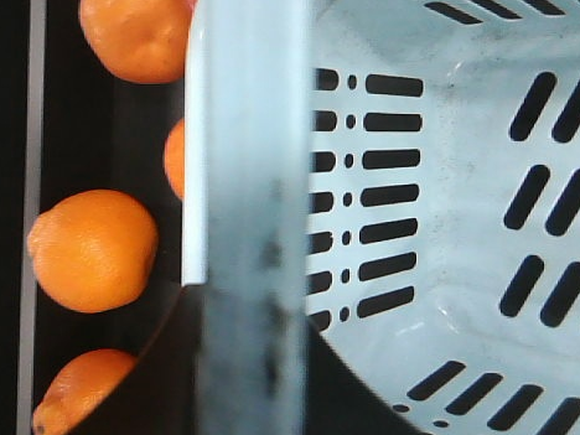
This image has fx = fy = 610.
lens-to-point at (336, 290) distance: 27.3 centimeters.
the point at (159, 39) z-depth: 38.8 centimeters.
farthest of the point at (11, 41) and the point at (62, 372): The point at (11, 41).
range the point at (62, 372) to the point at (8, 346): 15.0 centimeters.
depth order the point at (507, 357) vs the point at (8, 346) - farther: The point at (8, 346).
